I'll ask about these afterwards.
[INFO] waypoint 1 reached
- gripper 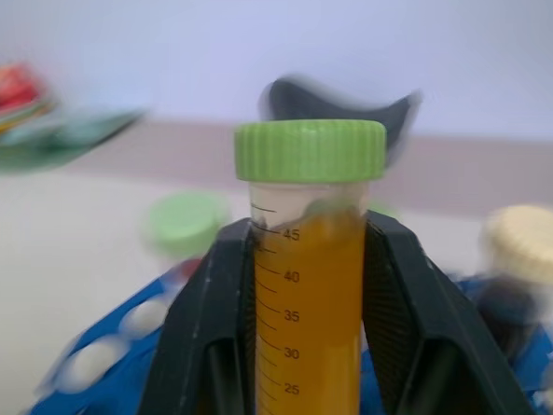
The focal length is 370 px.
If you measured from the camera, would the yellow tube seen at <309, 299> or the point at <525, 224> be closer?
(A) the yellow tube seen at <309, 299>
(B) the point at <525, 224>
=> A
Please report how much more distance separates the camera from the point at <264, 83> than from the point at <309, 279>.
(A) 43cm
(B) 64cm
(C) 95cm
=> A
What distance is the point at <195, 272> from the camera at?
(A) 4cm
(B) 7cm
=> B
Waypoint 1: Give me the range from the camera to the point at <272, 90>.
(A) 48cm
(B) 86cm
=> A
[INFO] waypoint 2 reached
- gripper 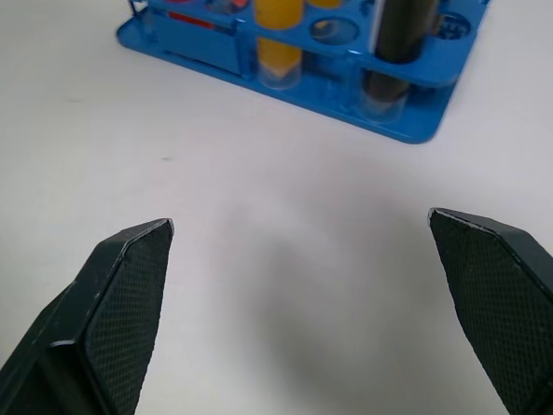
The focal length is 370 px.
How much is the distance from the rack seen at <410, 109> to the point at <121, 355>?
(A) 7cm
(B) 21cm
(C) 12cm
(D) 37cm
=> B
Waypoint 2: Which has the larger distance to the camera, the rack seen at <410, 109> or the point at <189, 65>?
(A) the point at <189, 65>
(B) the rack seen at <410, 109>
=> A
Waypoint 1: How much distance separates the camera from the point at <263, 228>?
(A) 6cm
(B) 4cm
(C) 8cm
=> C
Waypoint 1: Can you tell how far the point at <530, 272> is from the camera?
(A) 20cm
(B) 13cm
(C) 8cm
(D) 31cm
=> B
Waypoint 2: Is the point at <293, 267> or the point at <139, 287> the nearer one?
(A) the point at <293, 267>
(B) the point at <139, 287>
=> B
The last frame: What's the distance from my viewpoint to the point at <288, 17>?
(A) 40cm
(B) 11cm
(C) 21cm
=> C
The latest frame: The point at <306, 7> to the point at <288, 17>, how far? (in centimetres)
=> 3cm.
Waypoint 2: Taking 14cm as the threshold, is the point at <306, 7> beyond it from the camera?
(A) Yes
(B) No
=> A
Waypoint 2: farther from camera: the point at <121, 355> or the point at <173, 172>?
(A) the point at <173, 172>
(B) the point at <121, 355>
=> A
